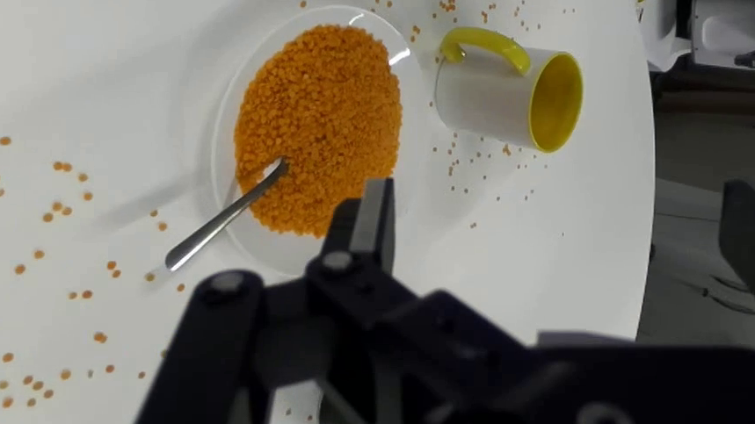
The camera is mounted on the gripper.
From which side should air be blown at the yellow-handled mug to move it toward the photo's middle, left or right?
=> Right.
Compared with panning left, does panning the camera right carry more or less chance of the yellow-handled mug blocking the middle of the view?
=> More.
